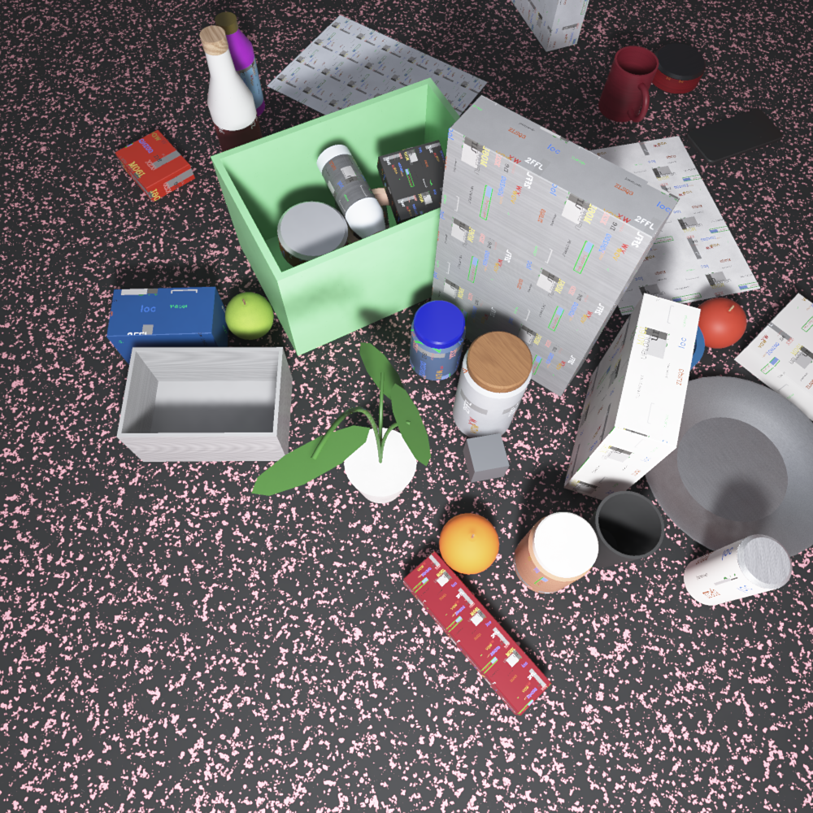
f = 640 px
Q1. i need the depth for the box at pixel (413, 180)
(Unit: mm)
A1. The estimated depth of the box at pixel (413, 180) from the camera is 779 millimeters.

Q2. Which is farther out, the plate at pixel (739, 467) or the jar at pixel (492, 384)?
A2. Between the plate at pixel (739, 467) and the jar at pixel (492, 384), the object deeper in the scene is the plate.

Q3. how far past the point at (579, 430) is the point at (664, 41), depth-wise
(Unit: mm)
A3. The front-to-back separation from the point at (579, 430) back to the point at (664, 41) is 313 millimeters.

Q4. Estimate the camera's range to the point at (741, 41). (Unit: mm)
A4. The distance from the camera to the point at (741, 41) is 1125 millimeters.

